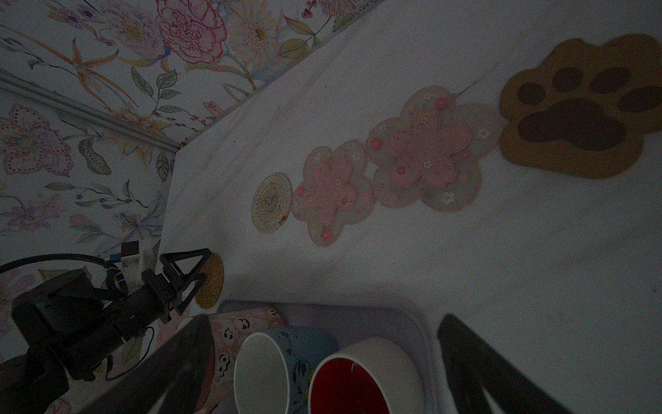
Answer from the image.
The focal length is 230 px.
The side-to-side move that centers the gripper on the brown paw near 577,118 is 0.229 meters right.
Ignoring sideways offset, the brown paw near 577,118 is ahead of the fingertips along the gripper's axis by 0.148 meters.
